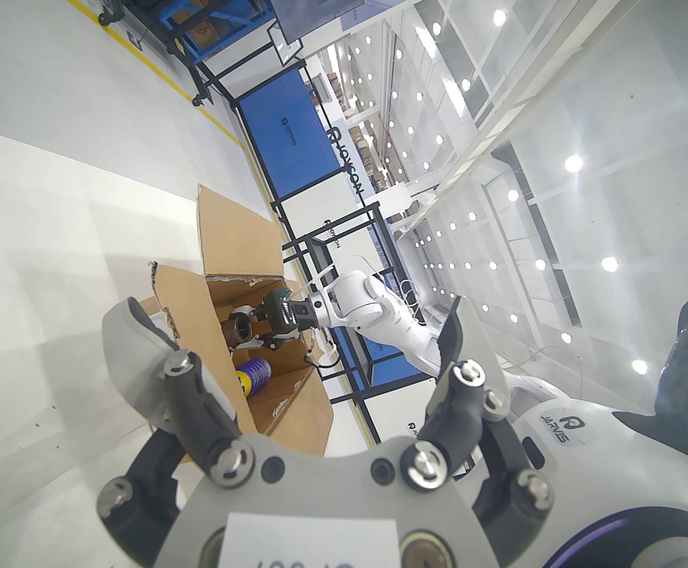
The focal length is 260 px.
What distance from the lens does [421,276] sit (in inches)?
249.08

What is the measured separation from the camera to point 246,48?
2.740m

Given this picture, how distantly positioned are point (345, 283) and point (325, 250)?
0.969 m

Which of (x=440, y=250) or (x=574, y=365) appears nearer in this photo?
(x=574, y=365)

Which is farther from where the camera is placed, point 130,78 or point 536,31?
point 536,31

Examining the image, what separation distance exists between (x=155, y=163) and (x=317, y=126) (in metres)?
2.354

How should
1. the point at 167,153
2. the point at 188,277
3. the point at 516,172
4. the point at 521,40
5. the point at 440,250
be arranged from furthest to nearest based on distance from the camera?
the point at 440,250
the point at 516,172
the point at 521,40
the point at 167,153
the point at 188,277

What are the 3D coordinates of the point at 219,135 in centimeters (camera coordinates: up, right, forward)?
(160.4, -115.5, 264.0)

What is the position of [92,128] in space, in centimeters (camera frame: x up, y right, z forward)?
(79.3, -117.3, 117.8)

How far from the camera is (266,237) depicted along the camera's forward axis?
53.9cm

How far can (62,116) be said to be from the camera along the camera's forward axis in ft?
3.365

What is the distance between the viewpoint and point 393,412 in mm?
3322

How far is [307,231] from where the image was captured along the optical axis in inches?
132.72

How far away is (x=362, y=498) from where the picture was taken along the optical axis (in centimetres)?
5.1

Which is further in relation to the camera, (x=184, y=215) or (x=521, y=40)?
(x=521, y=40)

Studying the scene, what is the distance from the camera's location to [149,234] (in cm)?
47.8

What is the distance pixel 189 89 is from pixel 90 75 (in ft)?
4.432

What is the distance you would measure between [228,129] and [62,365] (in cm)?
344.5

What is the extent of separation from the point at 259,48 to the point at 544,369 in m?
6.793

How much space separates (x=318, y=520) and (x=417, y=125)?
648.4 centimetres

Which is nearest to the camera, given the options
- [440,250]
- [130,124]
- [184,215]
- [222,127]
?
[184,215]

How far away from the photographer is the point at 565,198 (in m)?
3.931

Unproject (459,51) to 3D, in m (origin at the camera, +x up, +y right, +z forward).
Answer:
(3.780, 2.078, 3.833)
